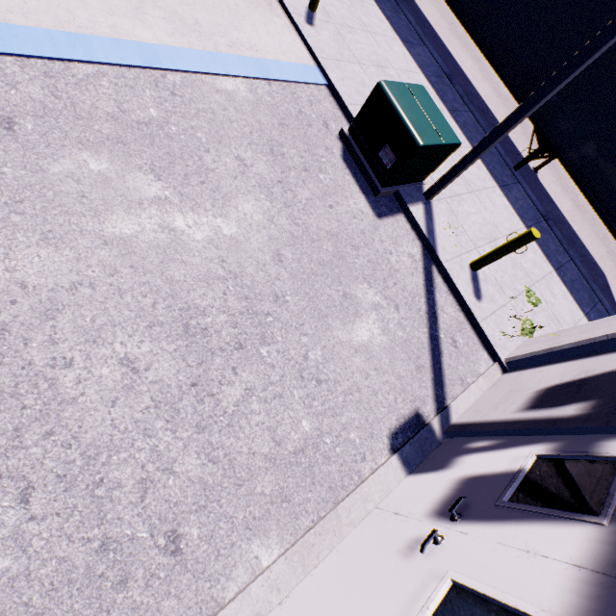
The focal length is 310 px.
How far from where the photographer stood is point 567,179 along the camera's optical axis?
11.2 m

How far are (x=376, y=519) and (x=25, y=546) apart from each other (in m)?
3.09

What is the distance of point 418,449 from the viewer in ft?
13.4

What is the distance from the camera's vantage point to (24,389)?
2.67 m

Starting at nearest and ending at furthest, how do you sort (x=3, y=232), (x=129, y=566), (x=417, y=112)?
1. (x=129, y=566)
2. (x=3, y=232)
3. (x=417, y=112)

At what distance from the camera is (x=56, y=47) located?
3.97 metres

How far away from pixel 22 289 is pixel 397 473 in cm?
453

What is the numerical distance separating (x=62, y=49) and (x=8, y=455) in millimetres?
4854

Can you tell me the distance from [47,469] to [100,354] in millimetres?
997

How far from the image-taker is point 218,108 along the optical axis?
4.87 metres

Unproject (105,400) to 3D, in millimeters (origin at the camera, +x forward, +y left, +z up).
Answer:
(2881, 1895, -869)

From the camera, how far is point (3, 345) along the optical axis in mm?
2713

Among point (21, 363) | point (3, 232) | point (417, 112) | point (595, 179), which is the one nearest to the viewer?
point (21, 363)

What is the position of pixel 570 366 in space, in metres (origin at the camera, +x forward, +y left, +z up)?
(4.35, -3.70, -0.82)

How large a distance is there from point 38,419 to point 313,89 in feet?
22.4

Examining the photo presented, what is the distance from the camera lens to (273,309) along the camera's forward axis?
3.99m

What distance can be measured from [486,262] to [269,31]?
626 centimetres

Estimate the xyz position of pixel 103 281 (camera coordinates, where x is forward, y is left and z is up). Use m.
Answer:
(3.25, 2.16, 0.28)

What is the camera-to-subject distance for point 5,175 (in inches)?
126

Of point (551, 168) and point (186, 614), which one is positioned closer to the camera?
point (186, 614)

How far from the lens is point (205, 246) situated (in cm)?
390

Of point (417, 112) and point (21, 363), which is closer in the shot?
point (21, 363)
